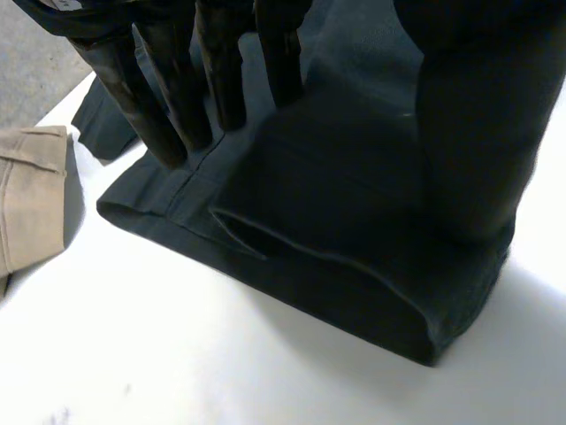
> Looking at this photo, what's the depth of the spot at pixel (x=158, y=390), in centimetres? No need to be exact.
I'd estimate 16 centimetres.
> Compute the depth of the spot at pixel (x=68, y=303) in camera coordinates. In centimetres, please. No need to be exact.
The spot at pixel (x=68, y=303) sits about 21 centimetres away.
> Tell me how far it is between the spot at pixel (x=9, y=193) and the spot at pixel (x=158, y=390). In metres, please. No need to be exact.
About 0.18 metres.
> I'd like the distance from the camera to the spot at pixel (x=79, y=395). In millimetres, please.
That's 173 millimetres.
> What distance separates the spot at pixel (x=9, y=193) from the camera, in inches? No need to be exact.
About 10 inches from the camera.
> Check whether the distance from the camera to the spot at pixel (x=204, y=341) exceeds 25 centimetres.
no
